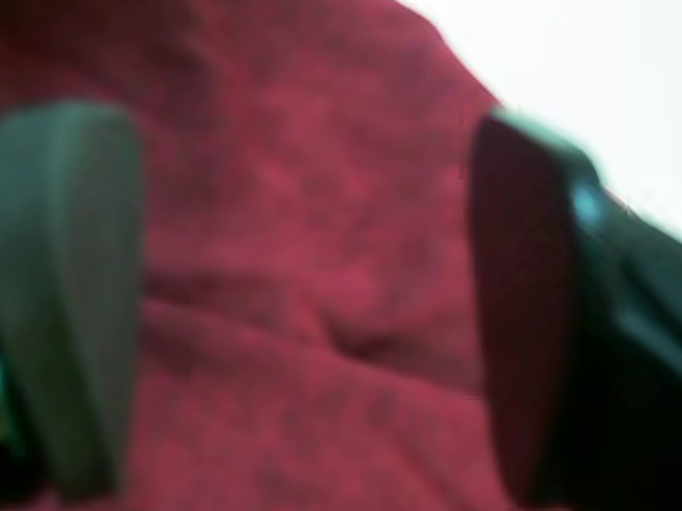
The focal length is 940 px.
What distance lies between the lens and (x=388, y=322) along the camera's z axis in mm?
181

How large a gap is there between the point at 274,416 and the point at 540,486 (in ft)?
0.251

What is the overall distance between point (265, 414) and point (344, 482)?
1.8 cm

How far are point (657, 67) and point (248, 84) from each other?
0.294ft

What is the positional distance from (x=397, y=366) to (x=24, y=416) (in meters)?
0.101

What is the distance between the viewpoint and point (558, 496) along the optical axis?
0.095m

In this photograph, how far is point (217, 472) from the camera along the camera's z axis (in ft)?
0.531

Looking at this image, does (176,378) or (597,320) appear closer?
(597,320)

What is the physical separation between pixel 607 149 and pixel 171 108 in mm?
92

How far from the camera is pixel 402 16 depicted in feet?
0.637

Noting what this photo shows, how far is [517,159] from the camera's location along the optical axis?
0.097 metres

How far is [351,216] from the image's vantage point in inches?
7.28

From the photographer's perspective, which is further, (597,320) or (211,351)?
(211,351)

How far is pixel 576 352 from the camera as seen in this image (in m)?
0.085

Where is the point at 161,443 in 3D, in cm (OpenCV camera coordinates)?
(-3.2, 3.3, 16.3)

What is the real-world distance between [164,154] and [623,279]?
11.3 cm

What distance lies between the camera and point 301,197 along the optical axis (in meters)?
0.184

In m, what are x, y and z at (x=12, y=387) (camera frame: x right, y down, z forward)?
(-0.030, 0.012, 0.085)

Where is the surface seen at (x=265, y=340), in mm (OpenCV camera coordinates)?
(-14, 15, 166)

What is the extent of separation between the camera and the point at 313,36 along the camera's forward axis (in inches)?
7.50
